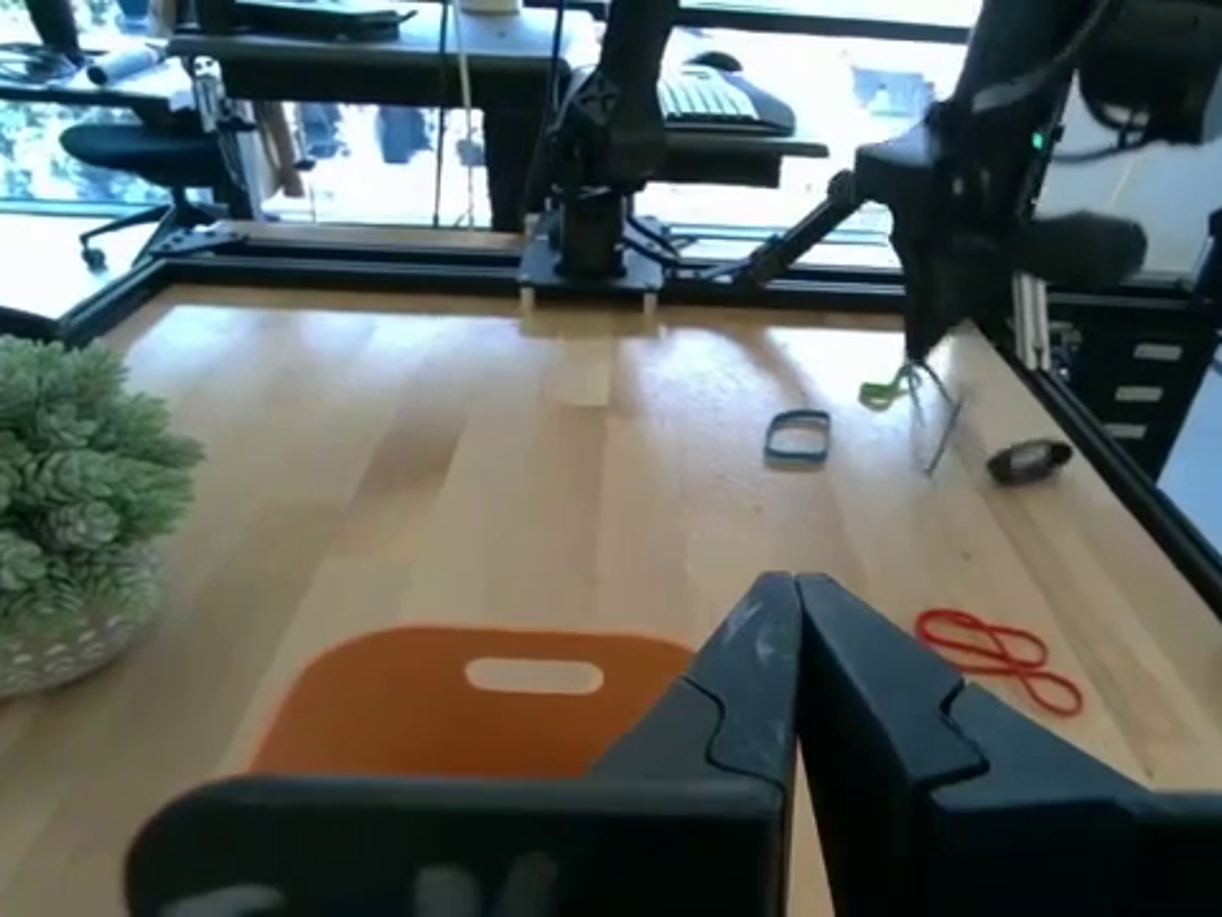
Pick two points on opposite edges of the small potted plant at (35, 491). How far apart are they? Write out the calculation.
Actual size ≈ 13.4 cm
Edges: (35, 345), (35, 689)
Size in the image = 689 - 345 = 344 px
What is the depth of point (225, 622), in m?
0.380
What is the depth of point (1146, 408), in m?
0.802
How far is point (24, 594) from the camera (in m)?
0.279
